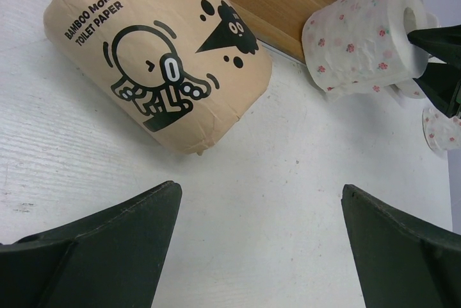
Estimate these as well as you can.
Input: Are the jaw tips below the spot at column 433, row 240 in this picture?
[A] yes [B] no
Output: [B]
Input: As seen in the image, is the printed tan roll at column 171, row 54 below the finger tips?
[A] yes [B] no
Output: [B]
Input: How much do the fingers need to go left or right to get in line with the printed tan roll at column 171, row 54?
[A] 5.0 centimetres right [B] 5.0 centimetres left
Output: [B]
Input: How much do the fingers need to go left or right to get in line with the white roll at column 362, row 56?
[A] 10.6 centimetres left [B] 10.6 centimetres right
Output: [B]
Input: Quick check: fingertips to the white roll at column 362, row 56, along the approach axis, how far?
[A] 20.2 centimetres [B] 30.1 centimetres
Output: [A]
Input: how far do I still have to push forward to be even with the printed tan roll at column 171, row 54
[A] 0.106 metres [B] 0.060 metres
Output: [B]
